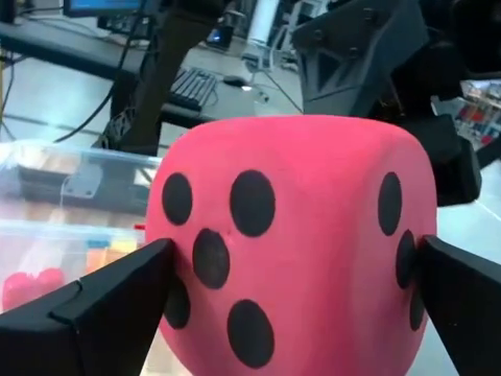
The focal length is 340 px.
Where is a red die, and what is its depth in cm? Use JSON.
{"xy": [292, 207], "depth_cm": 7.8}
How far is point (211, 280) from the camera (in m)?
0.090
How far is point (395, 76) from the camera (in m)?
0.175
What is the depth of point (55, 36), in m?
0.981
